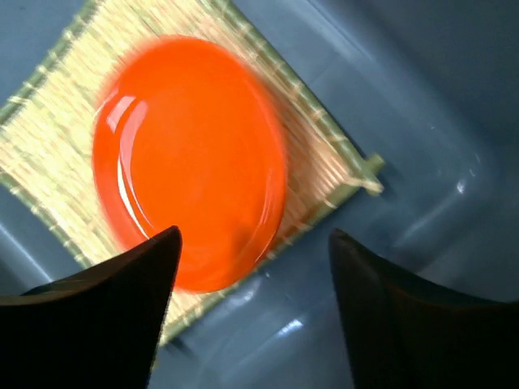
Prompt: left shift needed to align gripper with the plate seen at (190,155)? Reply YES or NO.
Response: YES

Prompt: How far away along the pointing direction is the plate seen at (190,155) from the gripper fingertips?
Response: Approximately 2.6 inches

